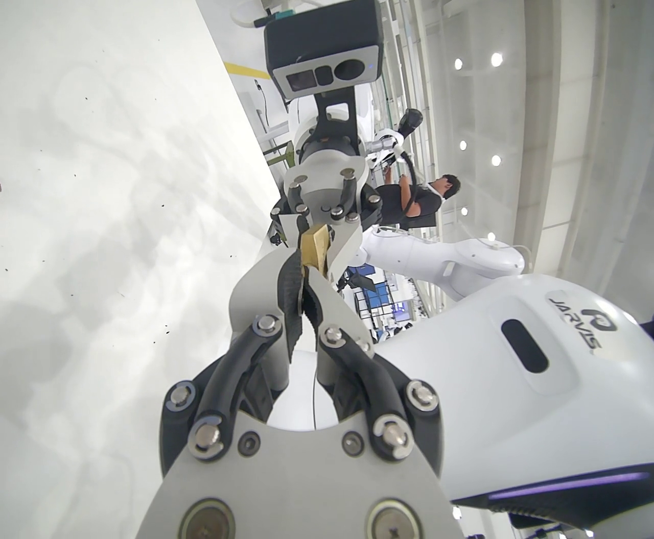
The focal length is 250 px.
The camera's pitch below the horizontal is 11°.
